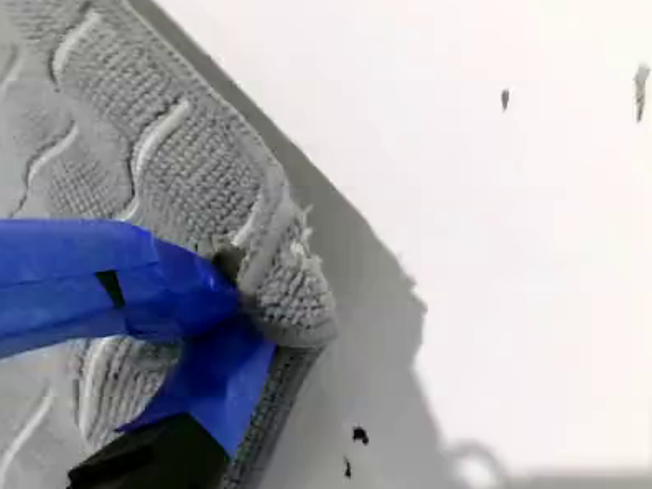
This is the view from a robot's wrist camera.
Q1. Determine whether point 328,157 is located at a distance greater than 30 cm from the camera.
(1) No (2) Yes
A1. 1

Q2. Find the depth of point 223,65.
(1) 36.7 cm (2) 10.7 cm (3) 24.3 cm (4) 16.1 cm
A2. 4

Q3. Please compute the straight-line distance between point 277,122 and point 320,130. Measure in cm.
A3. 1.0 cm

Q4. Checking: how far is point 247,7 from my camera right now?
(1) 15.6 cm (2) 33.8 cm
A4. 1

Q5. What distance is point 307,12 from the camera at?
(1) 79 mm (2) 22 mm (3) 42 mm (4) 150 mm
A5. 4

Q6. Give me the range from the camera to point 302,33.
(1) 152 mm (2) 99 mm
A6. 1

